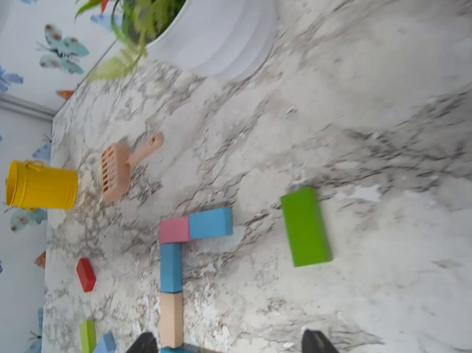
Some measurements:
the green block @ (302, 212) grasp width = 3.0 cm
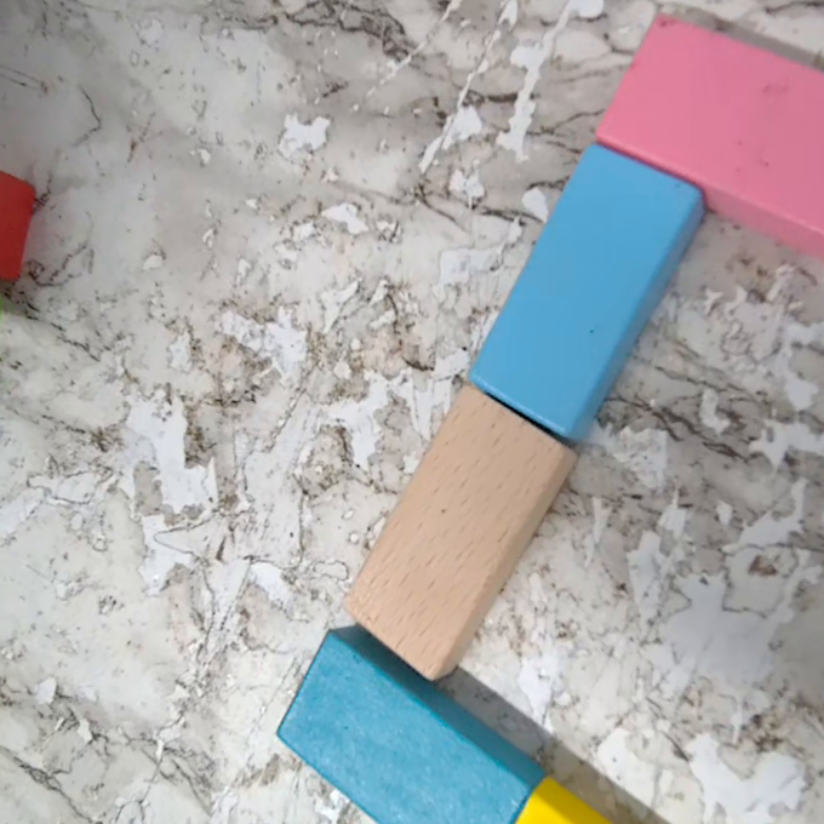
the tan wooden block @ (495, 467) grasp width = 3.1 cm
